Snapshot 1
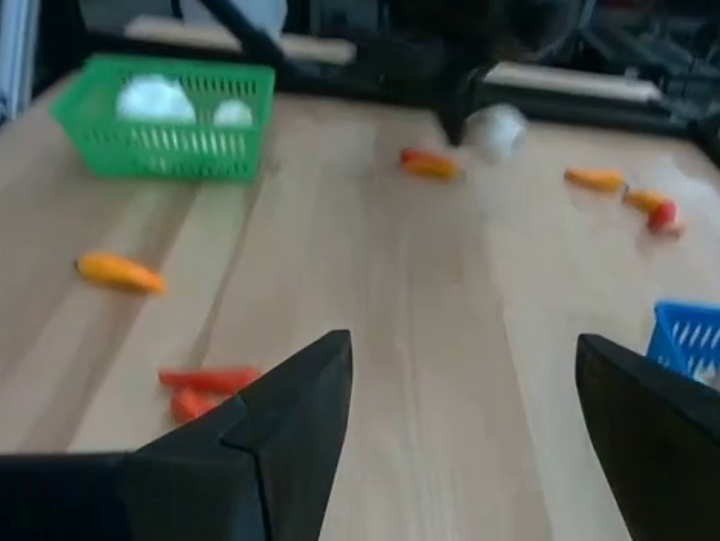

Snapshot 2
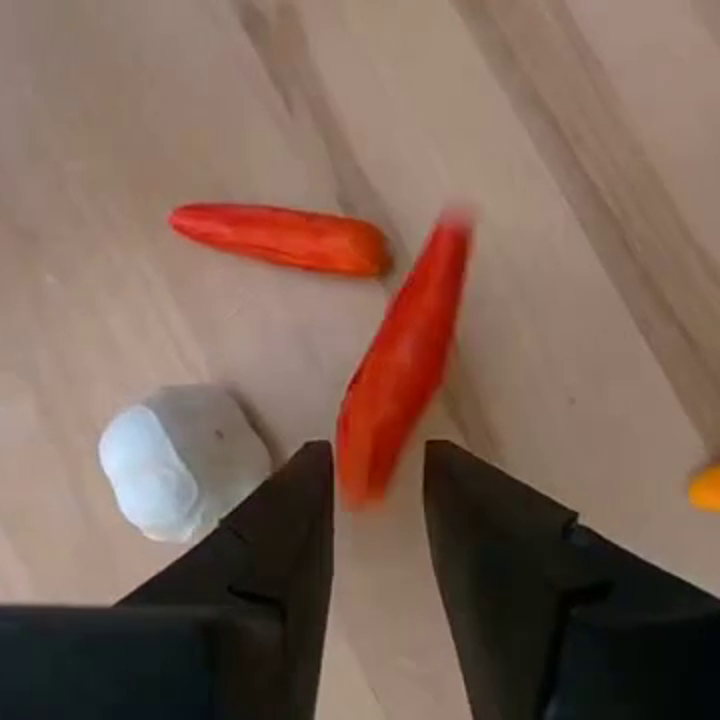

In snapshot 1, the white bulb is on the right.
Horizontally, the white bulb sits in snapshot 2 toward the left.
